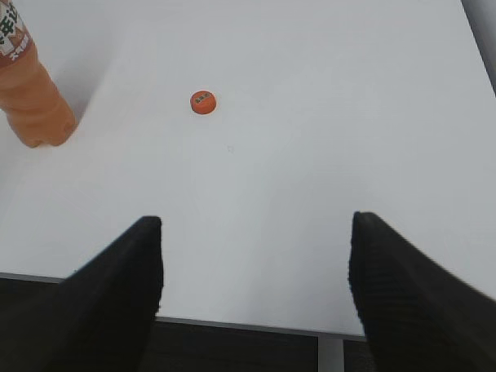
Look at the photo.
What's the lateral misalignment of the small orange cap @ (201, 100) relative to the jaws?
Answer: left by 2.3 inches
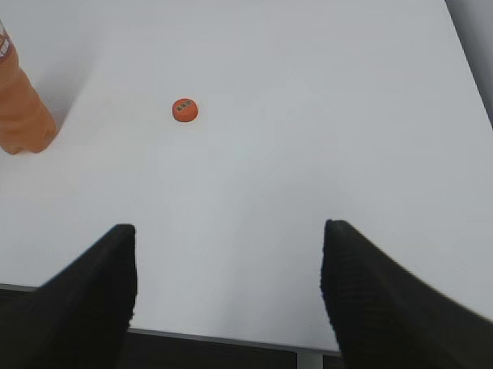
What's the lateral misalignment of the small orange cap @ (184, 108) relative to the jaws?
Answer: left by 1.9 inches
